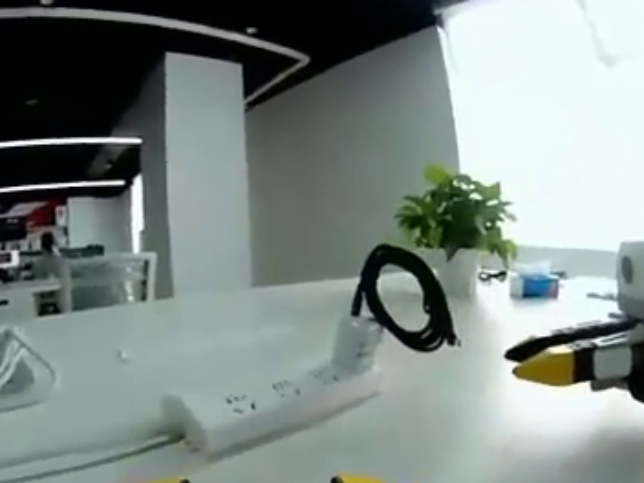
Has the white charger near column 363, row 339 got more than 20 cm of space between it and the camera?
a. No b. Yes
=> b
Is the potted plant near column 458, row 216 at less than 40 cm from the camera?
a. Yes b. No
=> b
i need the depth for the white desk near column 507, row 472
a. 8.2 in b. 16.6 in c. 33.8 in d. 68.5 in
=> a
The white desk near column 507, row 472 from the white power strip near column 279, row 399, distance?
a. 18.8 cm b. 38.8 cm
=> a
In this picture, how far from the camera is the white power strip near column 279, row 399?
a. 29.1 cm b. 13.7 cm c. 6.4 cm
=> a
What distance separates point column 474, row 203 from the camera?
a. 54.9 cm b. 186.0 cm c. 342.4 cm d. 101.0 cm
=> d
